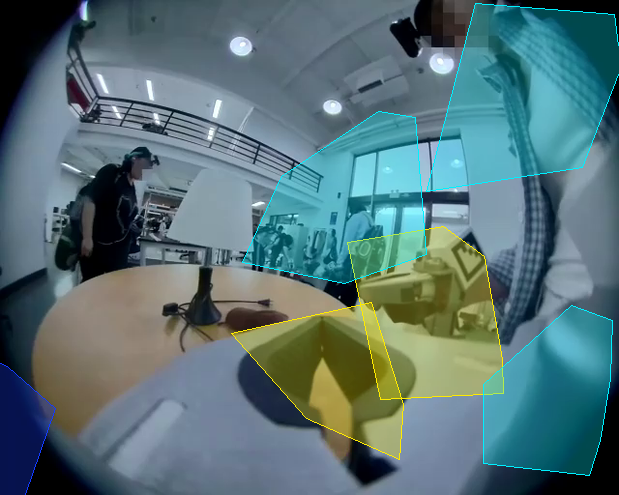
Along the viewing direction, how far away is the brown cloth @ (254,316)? It's about 0.31 m away.
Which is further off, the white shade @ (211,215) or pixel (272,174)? Probably pixel (272,174).
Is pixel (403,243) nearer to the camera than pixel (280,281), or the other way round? Pixel (280,281), I think.
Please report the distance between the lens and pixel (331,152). About 4.66 m.
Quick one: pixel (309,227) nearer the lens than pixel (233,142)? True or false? False
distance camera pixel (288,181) Maybe 3.90 m.
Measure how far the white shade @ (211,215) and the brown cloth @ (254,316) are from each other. Looks like 0.24 m.
